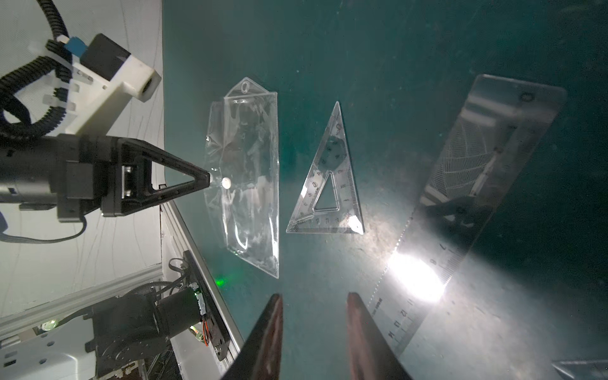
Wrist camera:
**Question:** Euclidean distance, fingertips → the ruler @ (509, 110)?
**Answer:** 117 millimeters

